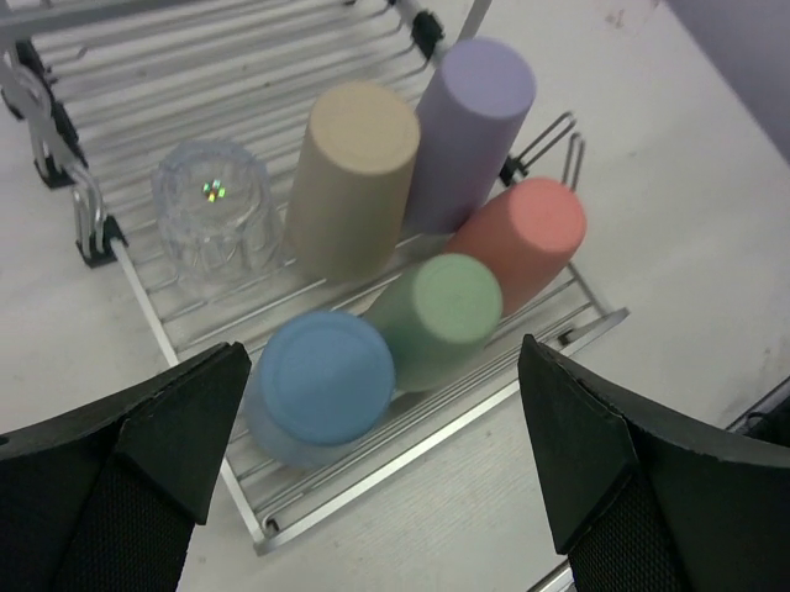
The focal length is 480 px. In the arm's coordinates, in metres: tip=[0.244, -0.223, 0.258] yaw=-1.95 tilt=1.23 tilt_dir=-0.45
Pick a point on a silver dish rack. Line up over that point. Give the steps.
Silver dish rack: at (143, 74)
Spot straight below the gripper: (348, 413)
Gap right in the image ≈ -0.178 m
Gap up in the image ≈ 0.315 m
Image right, in the arm's axes = (cos(yaw), sin(yaw)) = (cos(-1.95), sin(-1.95)) = (-0.370, -0.929)
Image up, in the arm's axes = (-sin(yaw), cos(yaw)) = (0.929, -0.370)
Move = gap right × image right + gap up × image up = -0.178 × (-0.370, -0.929) + 0.315 × (0.929, -0.370) = (0.358, 0.049) m
Goal = tip + move = (0.244, -0.223) + (0.358, 0.049) = (0.602, -0.174) m
Distance to move = √(0.358² + 0.049²) = 0.361 m
Already lined up (within 0.02 m)? 0.361 ≥ 0.02, so no
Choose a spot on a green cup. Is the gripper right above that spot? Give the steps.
Green cup: at (437, 315)
Spot straight below the gripper: (348, 413)
Gap right in the image ≈ 0.048 m
Gap up in the image ≈ 0.056 m
Image right, in the arm's axes = (cos(yaw), sin(yaw)) = (cos(-1.95), sin(-1.95)) = (-0.370, -0.929)
Image up, in the arm's axes = (-sin(yaw), cos(yaw)) = (0.929, -0.370)
Move = gap right × image right + gap up × image up = 0.048 × (-0.370, -0.929) + 0.056 × (0.929, -0.370) = (0.034, -0.065) m
Goal = tip + move = (0.244, -0.223) + (0.034, -0.065) = (0.278, -0.288) m
Distance to move = √(0.034² + (-0.065)²) = 0.073 m
Lined up (within 0.02 m)? 0.073 ≥ 0.02, so no
